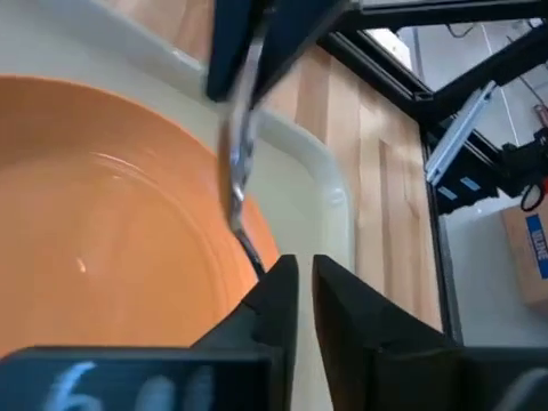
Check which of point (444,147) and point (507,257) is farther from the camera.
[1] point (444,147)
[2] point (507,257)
2
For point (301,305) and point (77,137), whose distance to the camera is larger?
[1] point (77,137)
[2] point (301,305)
2
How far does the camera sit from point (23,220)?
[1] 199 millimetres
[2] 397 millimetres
1
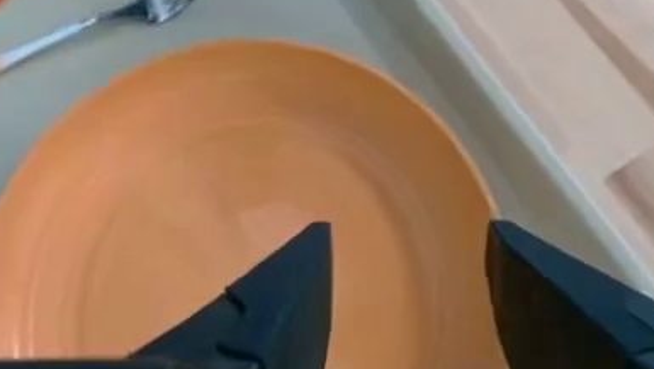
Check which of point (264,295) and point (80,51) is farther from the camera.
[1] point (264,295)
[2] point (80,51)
2
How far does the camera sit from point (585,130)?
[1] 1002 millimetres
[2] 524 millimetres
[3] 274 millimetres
3
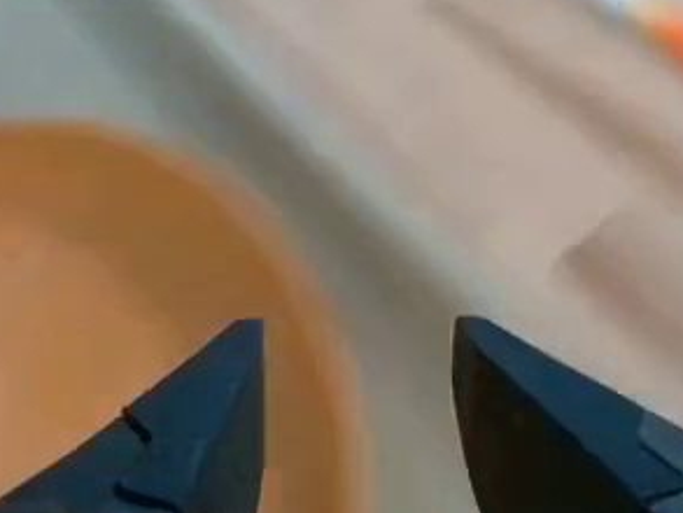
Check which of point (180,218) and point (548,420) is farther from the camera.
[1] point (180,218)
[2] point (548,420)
1
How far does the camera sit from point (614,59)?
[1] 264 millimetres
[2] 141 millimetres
1
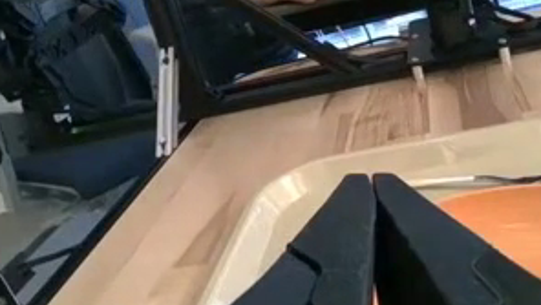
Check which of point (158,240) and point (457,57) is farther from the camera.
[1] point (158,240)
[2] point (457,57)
2
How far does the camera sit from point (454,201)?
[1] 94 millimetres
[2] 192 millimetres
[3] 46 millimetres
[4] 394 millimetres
4
